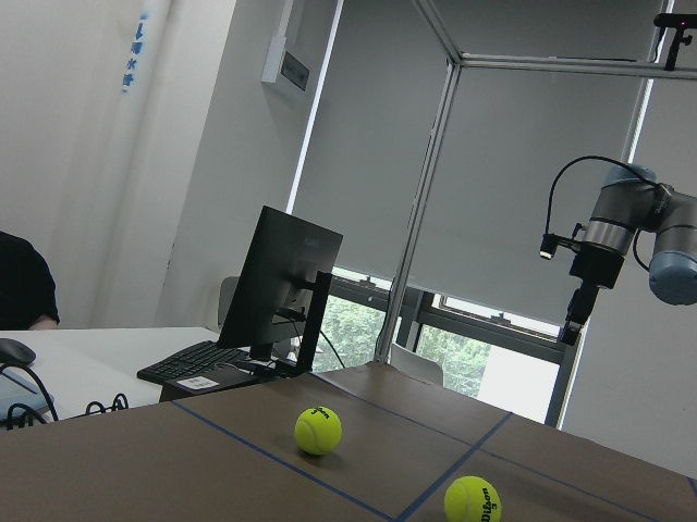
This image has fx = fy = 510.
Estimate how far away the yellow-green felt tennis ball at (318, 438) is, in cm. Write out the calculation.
Actual size ≈ 6.5 cm
Endpoints: (318, 407), (318, 455)
Size in pixels = 455 - 407 = 48 px
Distance from the camera = focal length * actual size / size in pixels = 510 * 6.5 / 48 = 69.1 cm
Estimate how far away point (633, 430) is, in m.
2.211
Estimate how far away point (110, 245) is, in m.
2.493
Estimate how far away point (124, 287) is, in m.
2.433
